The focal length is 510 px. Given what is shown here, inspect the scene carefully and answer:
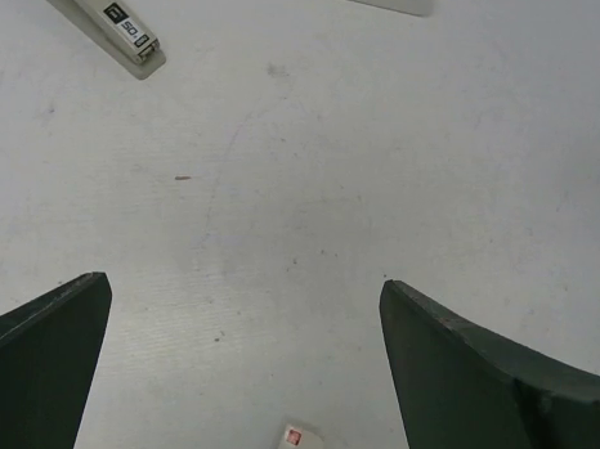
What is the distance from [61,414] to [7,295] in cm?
29.4

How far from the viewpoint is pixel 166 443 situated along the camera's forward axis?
34.9 centimetres

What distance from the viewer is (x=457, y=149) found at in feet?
1.488

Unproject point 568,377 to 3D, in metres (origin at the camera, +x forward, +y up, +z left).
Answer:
(0.080, -0.024, -0.041)

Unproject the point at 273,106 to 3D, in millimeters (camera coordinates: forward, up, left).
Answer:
(437, 102, 23)

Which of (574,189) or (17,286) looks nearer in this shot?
(17,286)

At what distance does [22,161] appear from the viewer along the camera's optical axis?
38.8 centimetres

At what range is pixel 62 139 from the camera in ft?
1.309

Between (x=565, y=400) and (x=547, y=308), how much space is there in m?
0.399

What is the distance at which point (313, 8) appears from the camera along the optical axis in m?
0.472

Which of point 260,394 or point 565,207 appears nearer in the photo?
point 260,394

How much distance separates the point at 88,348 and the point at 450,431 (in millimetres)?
91

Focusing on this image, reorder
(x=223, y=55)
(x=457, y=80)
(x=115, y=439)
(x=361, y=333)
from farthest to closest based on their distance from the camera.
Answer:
(x=457, y=80) > (x=223, y=55) > (x=361, y=333) > (x=115, y=439)

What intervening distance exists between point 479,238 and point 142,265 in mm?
275

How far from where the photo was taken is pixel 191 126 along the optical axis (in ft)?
1.377

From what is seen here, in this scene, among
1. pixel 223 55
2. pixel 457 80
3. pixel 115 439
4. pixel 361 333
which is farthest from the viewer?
pixel 457 80

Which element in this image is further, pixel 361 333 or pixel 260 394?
pixel 361 333

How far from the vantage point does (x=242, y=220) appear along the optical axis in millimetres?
404

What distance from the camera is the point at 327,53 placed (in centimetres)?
46.1

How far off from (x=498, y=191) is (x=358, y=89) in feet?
0.491

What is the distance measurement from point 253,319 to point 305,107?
0.616ft

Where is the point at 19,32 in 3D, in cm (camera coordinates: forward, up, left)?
(41.9, 16.6, 24.2)

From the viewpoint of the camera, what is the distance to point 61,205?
38.4 cm
